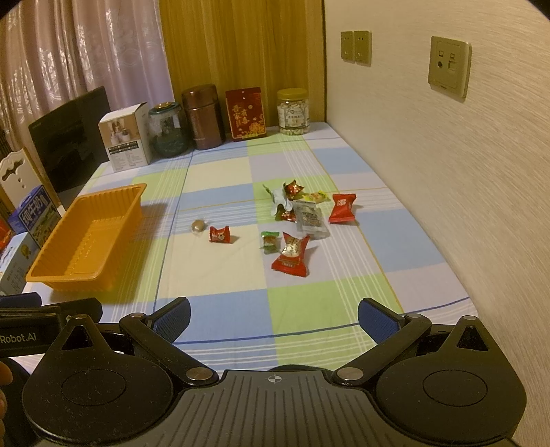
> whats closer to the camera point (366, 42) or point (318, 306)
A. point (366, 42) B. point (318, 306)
B. point (318, 306)
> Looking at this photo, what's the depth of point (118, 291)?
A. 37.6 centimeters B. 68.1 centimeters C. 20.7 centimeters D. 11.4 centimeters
A. 37.6 centimeters
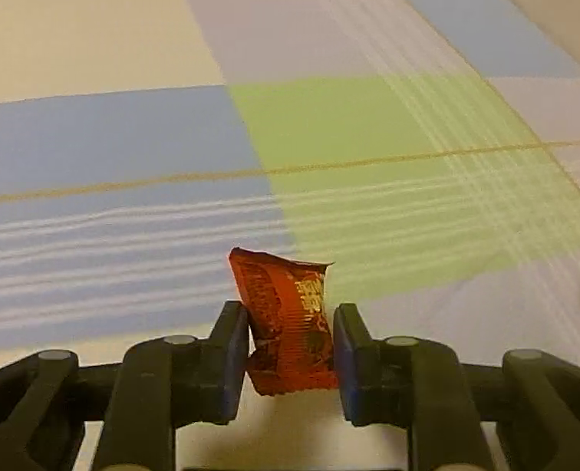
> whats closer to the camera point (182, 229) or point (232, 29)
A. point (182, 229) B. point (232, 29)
A. point (182, 229)
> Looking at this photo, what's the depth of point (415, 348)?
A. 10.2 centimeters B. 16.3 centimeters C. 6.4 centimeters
A. 10.2 centimeters
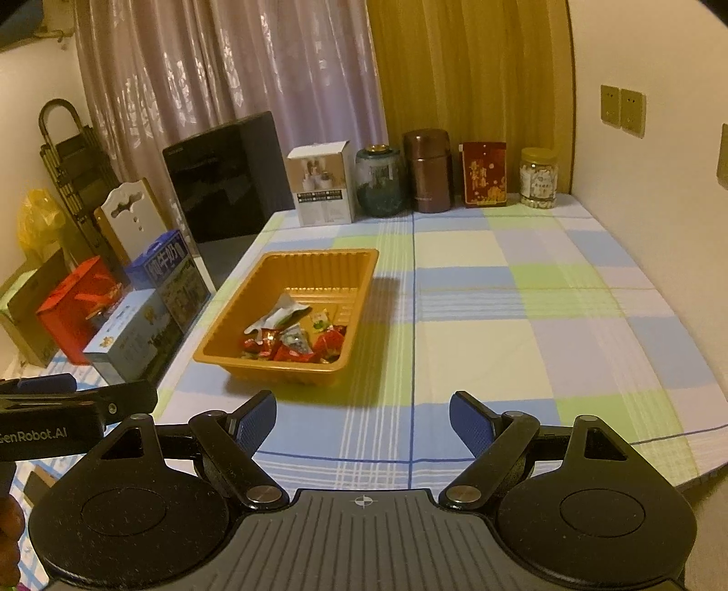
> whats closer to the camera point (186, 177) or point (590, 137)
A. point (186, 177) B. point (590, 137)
B. point (590, 137)
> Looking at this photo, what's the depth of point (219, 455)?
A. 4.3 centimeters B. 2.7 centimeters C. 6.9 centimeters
C. 6.9 centimeters
